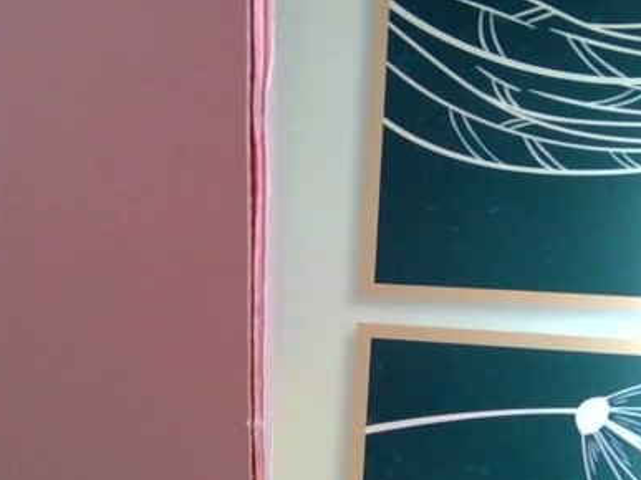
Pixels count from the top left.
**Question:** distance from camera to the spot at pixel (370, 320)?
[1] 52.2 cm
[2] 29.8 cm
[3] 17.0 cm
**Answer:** 1

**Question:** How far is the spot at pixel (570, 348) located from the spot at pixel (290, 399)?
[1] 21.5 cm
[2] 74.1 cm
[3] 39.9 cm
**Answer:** 1

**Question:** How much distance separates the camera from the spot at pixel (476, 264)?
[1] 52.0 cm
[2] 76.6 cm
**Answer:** 1

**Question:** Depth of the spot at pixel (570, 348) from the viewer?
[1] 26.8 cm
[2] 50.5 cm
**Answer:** 2

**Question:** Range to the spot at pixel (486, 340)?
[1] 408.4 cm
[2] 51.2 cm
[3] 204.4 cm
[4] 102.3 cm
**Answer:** 2

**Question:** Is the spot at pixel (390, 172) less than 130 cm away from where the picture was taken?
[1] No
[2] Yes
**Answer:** 2

